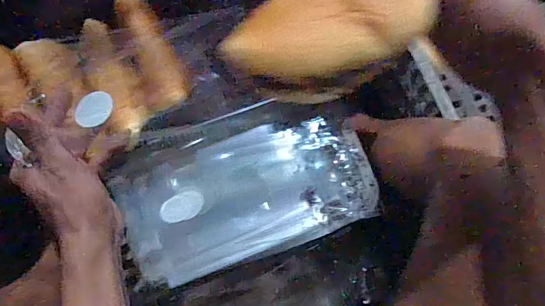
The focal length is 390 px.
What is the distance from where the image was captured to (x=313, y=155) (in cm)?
49.0

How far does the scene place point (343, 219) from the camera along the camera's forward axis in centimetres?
48.4

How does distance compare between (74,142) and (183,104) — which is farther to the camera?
(183,104)

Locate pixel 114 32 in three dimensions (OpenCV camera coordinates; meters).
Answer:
(-0.190, -0.144, 0.469)

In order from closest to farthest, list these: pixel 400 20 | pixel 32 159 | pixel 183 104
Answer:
pixel 400 20 → pixel 32 159 → pixel 183 104

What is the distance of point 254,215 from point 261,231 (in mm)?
22

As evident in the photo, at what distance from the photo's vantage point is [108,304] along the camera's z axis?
292mm

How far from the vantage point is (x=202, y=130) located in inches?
19.10

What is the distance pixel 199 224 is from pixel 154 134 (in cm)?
12.3

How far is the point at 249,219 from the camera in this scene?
19.42 inches

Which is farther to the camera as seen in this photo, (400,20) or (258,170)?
(258,170)

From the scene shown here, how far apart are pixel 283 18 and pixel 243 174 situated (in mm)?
295

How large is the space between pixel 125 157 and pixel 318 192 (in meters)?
0.234

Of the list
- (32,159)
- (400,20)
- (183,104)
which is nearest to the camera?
(400,20)

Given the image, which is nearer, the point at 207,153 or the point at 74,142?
the point at 74,142

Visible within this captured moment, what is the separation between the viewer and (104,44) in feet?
1.511

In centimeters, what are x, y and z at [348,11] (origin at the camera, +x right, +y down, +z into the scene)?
(4.4, -8.2, 22.4)

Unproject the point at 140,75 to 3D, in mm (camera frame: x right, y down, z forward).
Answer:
(-155, -91, 459)

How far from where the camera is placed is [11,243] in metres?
0.626

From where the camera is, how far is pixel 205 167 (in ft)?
1.605

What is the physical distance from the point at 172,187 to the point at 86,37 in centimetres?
20.2

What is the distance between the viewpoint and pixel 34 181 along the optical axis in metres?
0.303

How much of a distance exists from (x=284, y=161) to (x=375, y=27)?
0.289 metres
